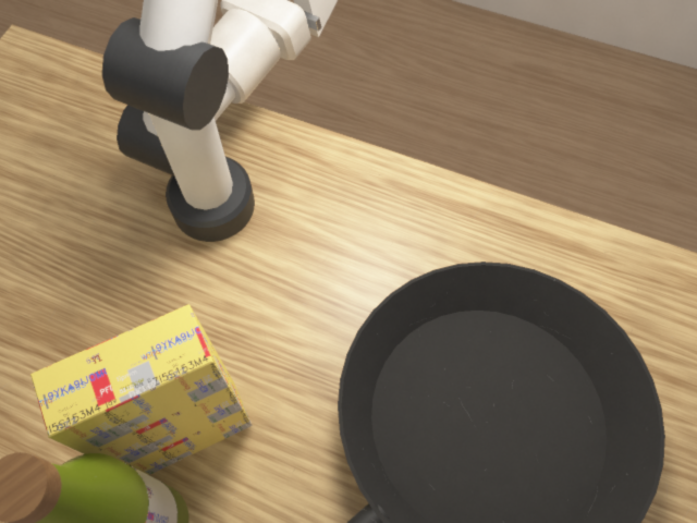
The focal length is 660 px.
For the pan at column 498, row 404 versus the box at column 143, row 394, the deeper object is the pan.
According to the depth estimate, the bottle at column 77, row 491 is 33 cm from the camera.
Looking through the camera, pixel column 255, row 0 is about 60 cm away.
